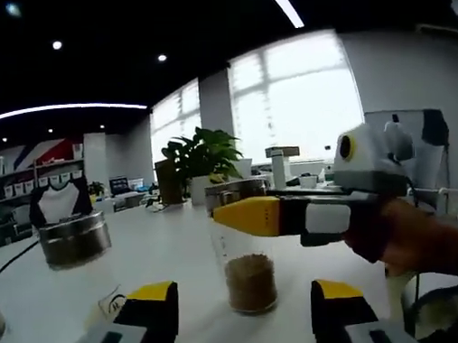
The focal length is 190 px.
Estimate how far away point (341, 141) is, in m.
0.169
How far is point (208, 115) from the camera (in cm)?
272.7
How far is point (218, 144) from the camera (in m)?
0.820
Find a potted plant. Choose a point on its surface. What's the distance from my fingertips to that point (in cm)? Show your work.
Where the fingertips would meet: pixel (242, 273), depth ≈ 12.4 cm
Potted plant: pixel (205, 158), depth ≈ 84.1 cm
Ahead = object depth - fingertip depth = 84.1 - 12.4 = 71.7 cm
Right of the fingertips ≈ -18.5 cm
Down from the fingertips ≈ -24.1 cm
Straight-line distance = √(ahead² + right² + down²) = √(71.7² + (-18.5)² + (-24.1)²) = 77.9 cm
